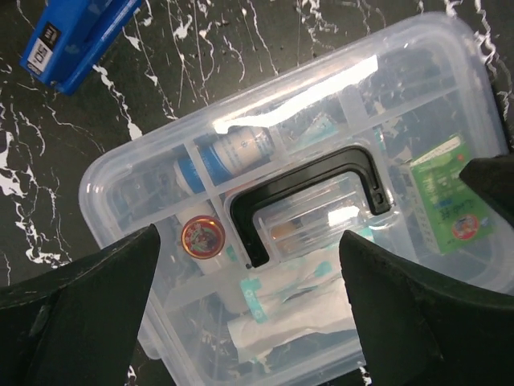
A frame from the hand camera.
<question>If the gripper were to line up with the dark handle near column 352, row 158, would it shift left or right?
A) right
B) left</question>
<answer>A) right</answer>
<question>do i go right to grab the lid near column 357, row 141?
A) Yes
B) No</question>
<answer>A) Yes</answer>
<question>How far is the dark handle near column 352, row 158 in front of your fingers, counting only the gripper's forward direction?
A) 35 millimeters
B) 20 millimeters
C) 60 millimeters</question>
<answer>A) 35 millimeters</answer>
<question>What's the distance from my viewpoint to the lid near column 357, row 141?
A) 392 millimeters
B) 159 millimeters
C) 250 millimeters</question>
<answer>B) 159 millimeters</answer>
